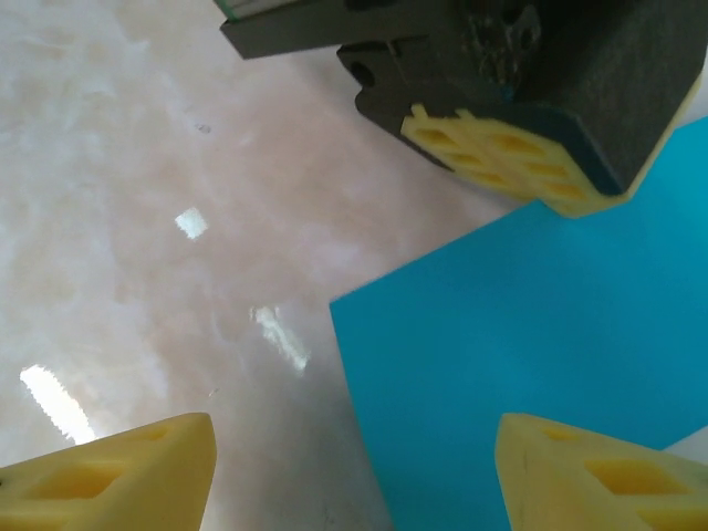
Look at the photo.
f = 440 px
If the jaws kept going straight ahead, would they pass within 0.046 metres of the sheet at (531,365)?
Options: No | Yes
No
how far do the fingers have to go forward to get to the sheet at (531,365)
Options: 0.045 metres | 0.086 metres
0.045 metres
